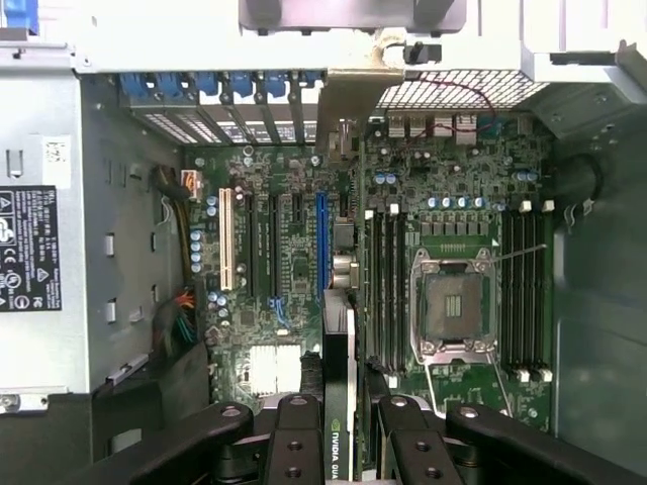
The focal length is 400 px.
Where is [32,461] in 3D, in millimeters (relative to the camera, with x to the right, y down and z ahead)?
(-150, 111, 203)

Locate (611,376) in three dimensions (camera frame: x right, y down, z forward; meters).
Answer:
(0.210, 0.094, 0.286)

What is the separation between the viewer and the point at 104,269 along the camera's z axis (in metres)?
0.221

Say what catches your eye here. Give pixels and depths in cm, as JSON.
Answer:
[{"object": "motherboard", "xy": [293, 254], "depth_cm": 34.8}, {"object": "gpu", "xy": [339, 375], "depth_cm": 13.0}]

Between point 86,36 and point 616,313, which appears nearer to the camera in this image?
point 86,36

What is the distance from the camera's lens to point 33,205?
0.656ft

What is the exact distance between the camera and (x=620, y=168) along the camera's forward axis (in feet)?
0.893

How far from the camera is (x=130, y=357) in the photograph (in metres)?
0.250

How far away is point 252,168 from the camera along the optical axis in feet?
1.136

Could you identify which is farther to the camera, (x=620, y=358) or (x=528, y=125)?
(x=528, y=125)

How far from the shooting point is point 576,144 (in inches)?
12.29

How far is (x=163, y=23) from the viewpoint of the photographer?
35.5cm

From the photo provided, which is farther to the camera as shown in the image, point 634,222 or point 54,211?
point 634,222

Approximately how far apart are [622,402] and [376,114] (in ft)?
0.906

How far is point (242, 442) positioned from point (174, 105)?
0.206 metres

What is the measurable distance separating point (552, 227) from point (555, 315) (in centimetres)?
7.8

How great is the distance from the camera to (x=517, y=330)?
0.350 meters

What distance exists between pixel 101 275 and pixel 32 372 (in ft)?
0.191
